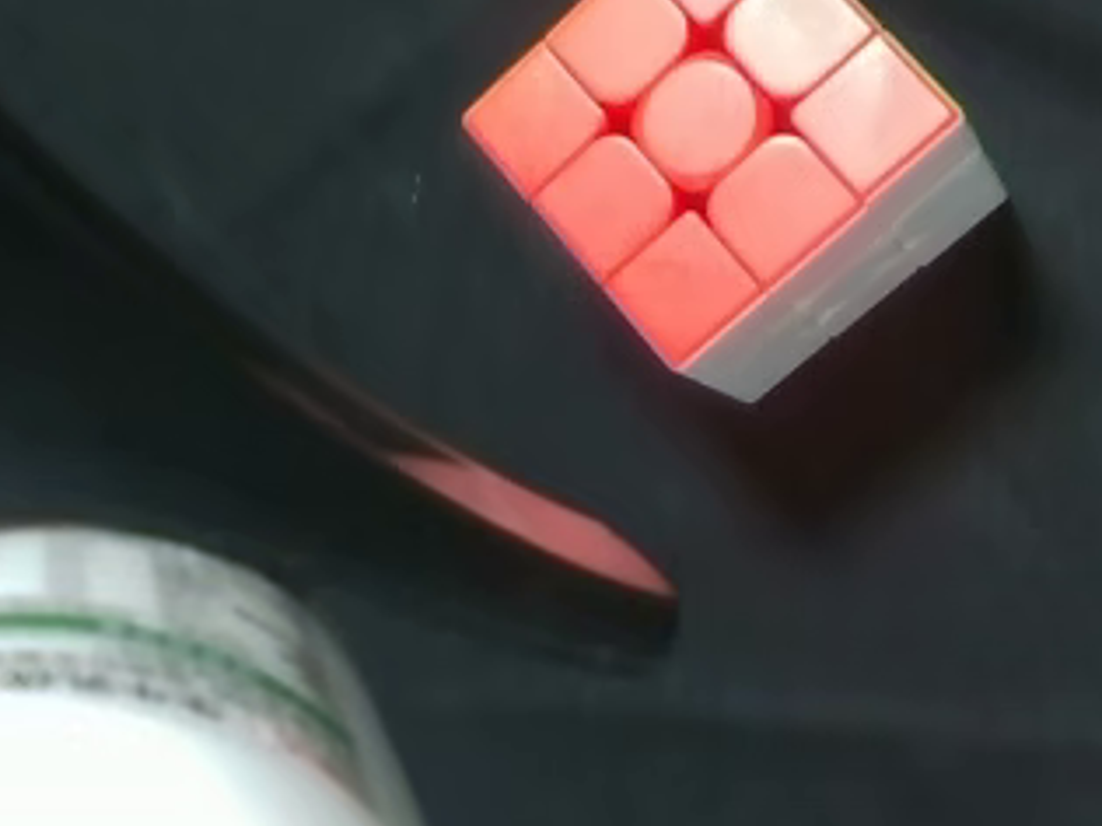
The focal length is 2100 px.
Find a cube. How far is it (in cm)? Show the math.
Position in the image: (718, 131)
Endpoints: (592, 276), (873, 23)
Size in the image = √((873 − 592)² + (276 − 23)²) = 378 px
True size ≈ 5.5 cm
Distance from the camera = focal length × true size / size in the image = 2100 × 5.5 / 378 = 30.6 cm
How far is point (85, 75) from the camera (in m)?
0.438
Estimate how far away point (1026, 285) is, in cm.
36.2
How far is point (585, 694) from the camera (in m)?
0.388
